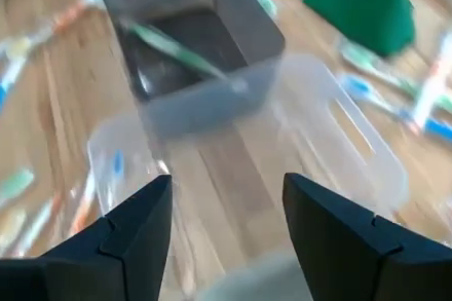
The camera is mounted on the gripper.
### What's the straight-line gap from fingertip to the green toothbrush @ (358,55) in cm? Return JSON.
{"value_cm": 30.7}

